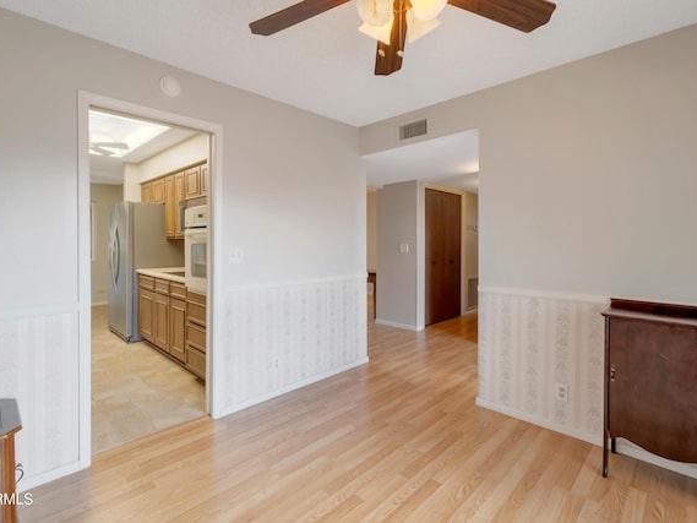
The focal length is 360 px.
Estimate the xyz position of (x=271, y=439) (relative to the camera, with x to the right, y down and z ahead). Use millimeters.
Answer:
(-502, 1150, 2293)

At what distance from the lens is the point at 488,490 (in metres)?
1.86

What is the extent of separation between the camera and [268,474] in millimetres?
1936

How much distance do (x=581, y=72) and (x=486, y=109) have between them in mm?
596

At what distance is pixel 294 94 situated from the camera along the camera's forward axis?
2.78 meters

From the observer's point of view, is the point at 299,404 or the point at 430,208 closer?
the point at 299,404

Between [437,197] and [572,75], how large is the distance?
3147mm

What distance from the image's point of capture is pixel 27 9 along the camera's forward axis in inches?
67.3

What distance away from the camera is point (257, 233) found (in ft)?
9.11

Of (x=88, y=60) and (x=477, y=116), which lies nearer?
(x=88, y=60)

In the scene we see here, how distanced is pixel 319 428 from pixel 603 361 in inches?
73.8

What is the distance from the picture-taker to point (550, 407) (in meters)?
2.49

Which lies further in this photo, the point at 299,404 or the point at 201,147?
the point at 201,147

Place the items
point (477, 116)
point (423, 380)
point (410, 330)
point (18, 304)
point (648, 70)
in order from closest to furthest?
point (18, 304) < point (648, 70) < point (477, 116) < point (423, 380) < point (410, 330)

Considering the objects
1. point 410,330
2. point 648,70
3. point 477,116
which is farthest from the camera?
point 410,330

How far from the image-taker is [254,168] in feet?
8.98

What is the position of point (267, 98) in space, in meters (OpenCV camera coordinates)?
(-0.65, -1.30, 2.82)

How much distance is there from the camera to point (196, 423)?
248cm

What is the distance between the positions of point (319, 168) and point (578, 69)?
200 centimetres

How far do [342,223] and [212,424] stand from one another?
80.0 inches

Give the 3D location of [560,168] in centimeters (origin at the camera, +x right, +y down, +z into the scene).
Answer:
(141, -62, 242)

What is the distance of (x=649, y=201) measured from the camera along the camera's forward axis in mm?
2124

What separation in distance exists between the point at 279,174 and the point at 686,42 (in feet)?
8.61
